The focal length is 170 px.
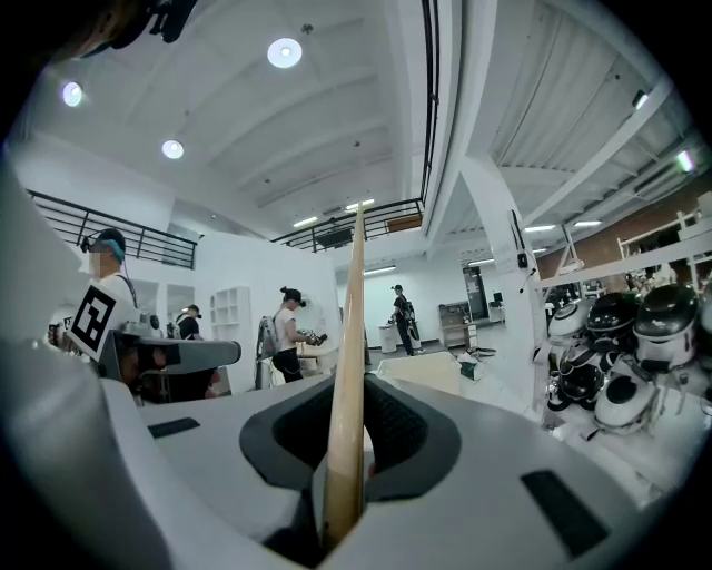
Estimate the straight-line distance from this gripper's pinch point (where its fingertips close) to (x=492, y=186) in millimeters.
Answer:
1697

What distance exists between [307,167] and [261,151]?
1.589 m

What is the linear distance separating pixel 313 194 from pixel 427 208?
5339mm

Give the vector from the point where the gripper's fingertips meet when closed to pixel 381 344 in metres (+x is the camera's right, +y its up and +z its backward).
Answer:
(0.676, -1.437, -4.253)

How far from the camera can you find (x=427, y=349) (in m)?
4.052

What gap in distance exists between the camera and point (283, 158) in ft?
14.102

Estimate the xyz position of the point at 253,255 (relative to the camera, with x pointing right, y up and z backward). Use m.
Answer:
(-1.902, 0.626, -2.770)

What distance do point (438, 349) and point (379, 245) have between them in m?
2.993

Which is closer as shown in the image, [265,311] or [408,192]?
[265,311]

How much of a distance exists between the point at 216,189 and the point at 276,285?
5508mm

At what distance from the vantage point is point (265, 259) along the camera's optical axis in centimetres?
269.1

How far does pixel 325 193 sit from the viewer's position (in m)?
6.260

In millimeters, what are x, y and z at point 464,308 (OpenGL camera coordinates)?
(3111, -562, -4305)

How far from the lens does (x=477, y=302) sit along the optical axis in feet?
19.091

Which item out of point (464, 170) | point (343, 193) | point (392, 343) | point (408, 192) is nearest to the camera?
point (464, 170)

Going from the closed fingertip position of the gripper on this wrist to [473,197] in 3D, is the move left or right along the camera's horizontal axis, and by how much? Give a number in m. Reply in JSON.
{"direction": "right", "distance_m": 1.082}

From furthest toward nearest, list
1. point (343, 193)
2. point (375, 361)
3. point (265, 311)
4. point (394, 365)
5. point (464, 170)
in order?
1. point (343, 193)
2. point (375, 361)
3. point (265, 311)
4. point (464, 170)
5. point (394, 365)

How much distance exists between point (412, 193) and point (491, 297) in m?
4.976

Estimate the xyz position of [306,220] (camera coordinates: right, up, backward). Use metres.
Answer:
(-2.303, 3.170, -7.253)

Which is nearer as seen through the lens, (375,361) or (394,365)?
(394,365)

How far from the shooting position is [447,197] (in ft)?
6.010

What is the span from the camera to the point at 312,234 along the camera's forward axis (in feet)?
14.391

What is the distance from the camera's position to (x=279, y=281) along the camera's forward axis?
2585 millimetres

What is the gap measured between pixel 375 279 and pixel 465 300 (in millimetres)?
2780

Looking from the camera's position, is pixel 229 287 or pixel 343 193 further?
pixel 343 193

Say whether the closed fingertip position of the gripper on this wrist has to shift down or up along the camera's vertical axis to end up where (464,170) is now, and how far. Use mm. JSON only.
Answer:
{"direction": "up", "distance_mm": 1182}

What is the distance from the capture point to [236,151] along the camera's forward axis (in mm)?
3516
